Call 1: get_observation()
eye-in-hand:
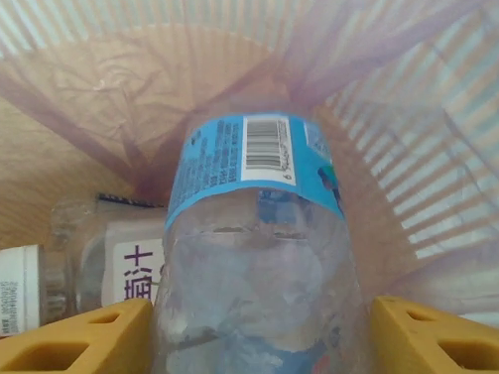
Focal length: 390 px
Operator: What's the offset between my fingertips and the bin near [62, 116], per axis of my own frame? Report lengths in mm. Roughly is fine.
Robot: left: 95 millimetres, then up: 15 millimetres, then forward: 109 millimetres
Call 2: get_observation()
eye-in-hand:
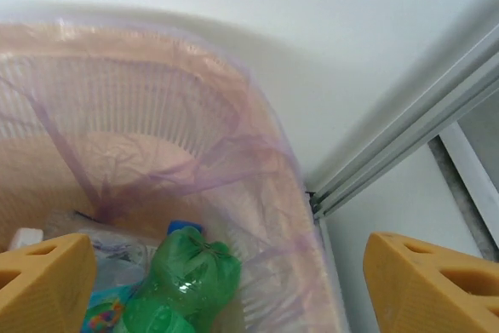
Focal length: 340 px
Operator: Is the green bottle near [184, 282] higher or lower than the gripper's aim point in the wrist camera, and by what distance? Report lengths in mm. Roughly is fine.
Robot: down: 114 millimetres
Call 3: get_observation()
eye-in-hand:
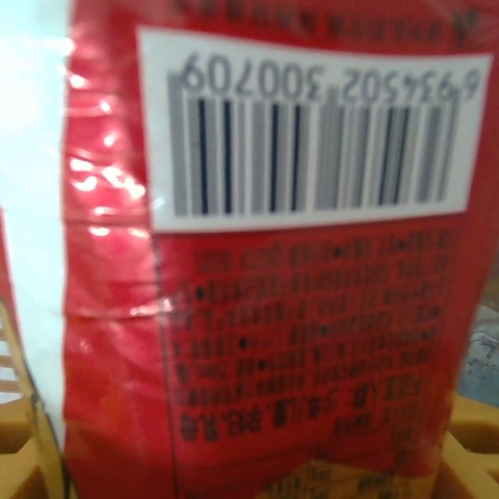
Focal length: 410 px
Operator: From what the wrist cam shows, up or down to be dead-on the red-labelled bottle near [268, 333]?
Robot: up
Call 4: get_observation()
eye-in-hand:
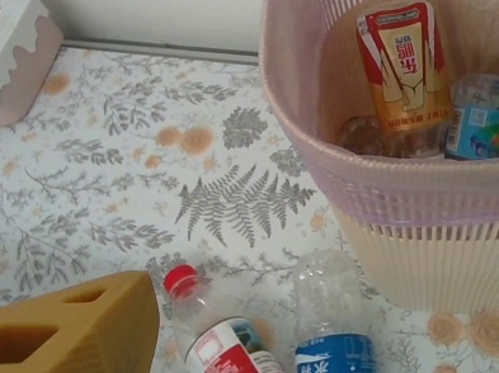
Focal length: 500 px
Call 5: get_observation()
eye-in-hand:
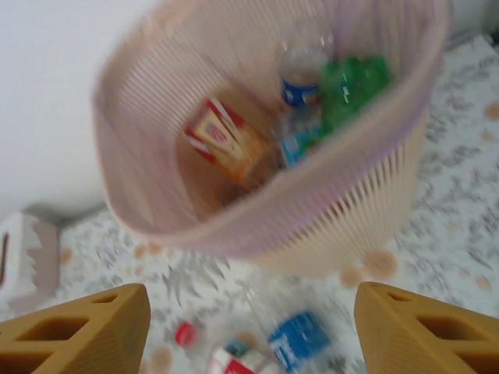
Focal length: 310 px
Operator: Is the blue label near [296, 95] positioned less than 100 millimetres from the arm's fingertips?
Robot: no
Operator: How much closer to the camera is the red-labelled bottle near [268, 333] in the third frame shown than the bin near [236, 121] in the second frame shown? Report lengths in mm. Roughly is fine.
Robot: 176 millimetres
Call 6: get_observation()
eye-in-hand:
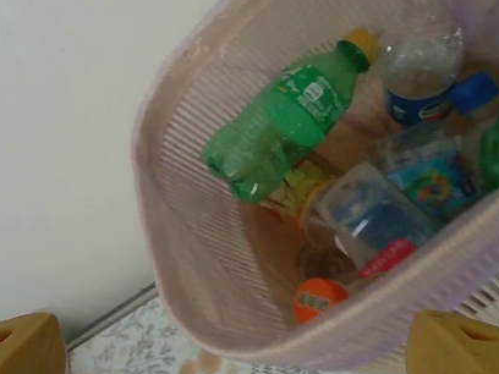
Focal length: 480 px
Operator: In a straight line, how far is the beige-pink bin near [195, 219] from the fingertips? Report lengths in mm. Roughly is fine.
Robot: 241 millimetres
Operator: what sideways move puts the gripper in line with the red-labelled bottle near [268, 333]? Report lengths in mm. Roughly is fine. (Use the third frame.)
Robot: right: 3 millimetres
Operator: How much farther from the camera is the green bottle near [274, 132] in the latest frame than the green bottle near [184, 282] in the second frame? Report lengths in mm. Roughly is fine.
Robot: 136 millimetres
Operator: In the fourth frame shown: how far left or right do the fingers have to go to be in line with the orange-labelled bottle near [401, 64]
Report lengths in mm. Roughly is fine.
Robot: right: 53 millimetres
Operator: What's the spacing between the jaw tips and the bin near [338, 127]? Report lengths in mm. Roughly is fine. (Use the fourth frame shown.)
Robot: 313 millimetres
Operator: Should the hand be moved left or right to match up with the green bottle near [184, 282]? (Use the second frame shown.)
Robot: left
